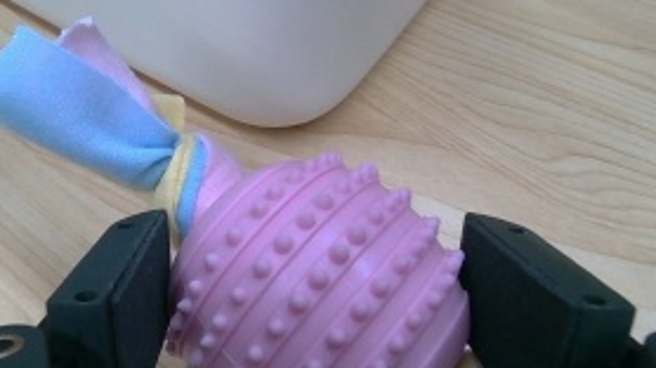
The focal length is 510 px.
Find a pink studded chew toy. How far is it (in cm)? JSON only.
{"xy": [319, 298], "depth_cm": 8.2}
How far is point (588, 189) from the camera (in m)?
0.18
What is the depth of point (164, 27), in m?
0.15
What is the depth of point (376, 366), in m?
0.08
